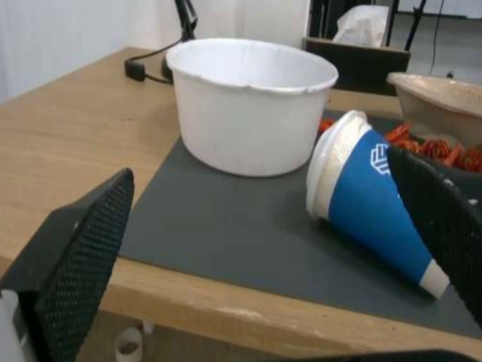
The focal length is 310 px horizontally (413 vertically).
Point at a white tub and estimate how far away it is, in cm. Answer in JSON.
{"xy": [248, 100], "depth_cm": 32.0}
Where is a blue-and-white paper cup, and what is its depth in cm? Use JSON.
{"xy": [365, 200], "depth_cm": 24.4}
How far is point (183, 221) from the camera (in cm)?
29.7
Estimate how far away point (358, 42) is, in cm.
71.1
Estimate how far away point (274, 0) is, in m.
0.73
